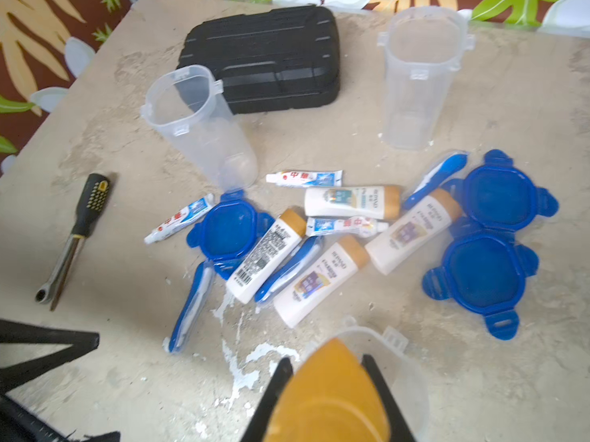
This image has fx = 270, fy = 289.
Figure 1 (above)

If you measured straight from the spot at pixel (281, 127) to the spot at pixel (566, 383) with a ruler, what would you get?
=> About 447 mm apart.
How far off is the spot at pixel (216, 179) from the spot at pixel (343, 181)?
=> Approximately 172 mm.
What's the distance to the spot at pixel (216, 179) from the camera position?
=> The camera is 374 mm from the spot at pixel (216, 179).
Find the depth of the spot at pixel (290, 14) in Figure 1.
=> Estimated at 411 mm.
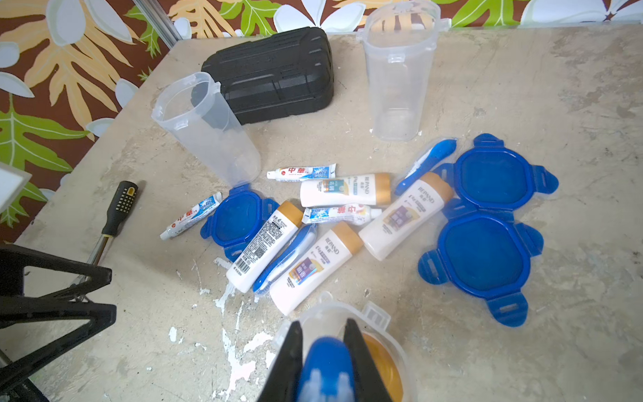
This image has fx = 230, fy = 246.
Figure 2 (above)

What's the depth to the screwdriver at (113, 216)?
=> I'd estimate 394 mm.
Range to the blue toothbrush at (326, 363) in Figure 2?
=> About 69 mm from the camera.
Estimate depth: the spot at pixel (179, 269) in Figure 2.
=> Maybe 343 mm.
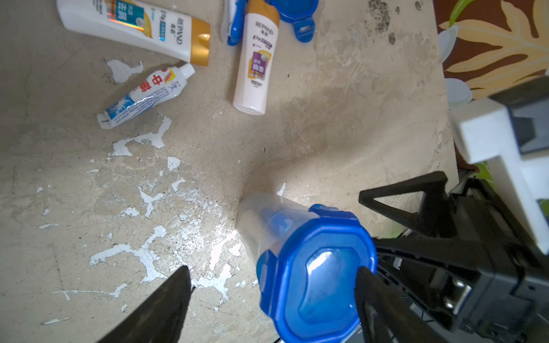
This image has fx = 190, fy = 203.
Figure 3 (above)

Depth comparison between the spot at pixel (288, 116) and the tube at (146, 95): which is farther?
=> The spot at pixel (288, 116), by depth.
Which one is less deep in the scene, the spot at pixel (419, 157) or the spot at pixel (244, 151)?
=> The spot at pixel (244, 151) is the nearer one.
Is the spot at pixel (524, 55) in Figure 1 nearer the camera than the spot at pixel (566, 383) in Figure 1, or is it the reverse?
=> The spot at pixel (566, 383) in Figure 1 is closest.
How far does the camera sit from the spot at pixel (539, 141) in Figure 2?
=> Depth: 298 mm.
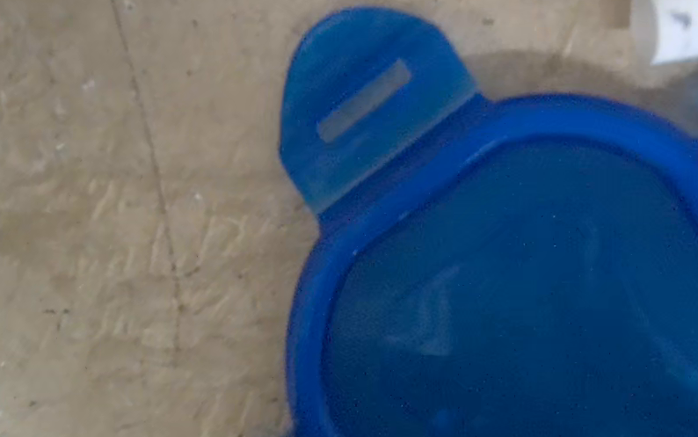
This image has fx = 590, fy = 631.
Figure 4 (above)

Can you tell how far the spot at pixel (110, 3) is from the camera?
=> The depth is 116 mm.
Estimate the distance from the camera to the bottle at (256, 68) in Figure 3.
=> Approximately 219 mm.
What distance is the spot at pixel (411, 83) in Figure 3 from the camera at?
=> That's 365 mm.
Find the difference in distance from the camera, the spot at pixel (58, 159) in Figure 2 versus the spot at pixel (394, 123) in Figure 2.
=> Close to 221 mm.
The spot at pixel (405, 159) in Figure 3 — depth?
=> Depth: 373 mm.
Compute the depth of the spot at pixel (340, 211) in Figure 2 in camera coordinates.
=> It's 300 mm away.
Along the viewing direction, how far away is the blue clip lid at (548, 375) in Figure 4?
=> The blue clip lid at (548, 375) in Figure 4 sits about 94 mm away.
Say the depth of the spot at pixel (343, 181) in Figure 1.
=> 371 mm from the camera.
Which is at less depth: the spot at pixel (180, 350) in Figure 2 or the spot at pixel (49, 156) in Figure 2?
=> Going with the spot at pixel (180, 350) in Figure 2.
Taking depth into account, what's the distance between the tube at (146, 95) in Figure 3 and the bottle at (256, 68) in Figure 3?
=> About 117 mm apart.
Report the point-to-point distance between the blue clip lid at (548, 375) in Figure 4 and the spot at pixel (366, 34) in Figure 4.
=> Straight line: 62 mm.
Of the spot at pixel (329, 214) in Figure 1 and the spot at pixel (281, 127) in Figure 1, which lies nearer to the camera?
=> The spot at pixel (329, 214) in Figure 1, I think.
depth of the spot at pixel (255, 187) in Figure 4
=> 112 mm or so.
